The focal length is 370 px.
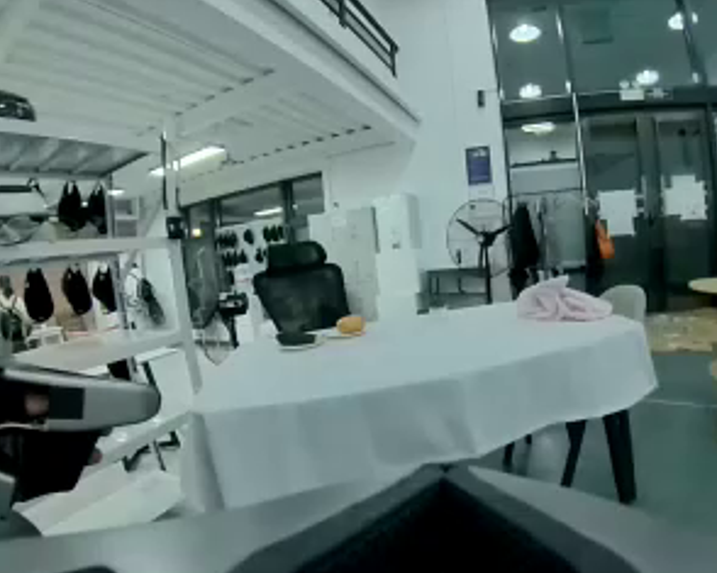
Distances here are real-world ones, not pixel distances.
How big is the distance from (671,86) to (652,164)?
100.4 centimetres

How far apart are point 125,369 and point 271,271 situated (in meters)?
0.995

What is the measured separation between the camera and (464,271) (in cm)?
403.5

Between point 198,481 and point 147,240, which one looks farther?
point 147,240

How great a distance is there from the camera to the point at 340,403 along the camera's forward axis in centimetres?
69.6

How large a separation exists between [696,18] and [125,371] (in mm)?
6480

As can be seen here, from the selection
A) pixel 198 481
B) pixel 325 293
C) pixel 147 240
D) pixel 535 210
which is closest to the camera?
pixel 198 481

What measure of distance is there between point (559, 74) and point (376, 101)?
7.700 feet

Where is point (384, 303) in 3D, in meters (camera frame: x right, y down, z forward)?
(0.288, 0.196, 4.256)

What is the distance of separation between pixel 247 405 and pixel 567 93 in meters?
4.654

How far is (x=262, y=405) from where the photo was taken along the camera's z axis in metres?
0.688

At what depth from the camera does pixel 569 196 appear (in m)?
3.654

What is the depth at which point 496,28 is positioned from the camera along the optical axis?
3965 mm

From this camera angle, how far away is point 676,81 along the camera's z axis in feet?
9.695

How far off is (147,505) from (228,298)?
1.279 m

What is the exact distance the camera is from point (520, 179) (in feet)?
13.078

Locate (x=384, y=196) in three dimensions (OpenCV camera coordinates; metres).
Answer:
(0.302, -1.141, 4.608)

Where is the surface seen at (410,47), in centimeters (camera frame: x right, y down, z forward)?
(55.6, -306.1, 422.9)

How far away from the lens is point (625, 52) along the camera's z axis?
3220mm

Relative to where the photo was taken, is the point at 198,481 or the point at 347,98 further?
the point at 347,98

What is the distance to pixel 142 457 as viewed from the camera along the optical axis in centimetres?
226.5

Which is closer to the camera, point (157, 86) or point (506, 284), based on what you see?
point (157, 86)

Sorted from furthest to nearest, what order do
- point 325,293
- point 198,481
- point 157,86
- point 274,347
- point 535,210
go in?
1. point 535,210
2. point 157,86
3. point 325,293
4. point 274,347
5. point 198,481
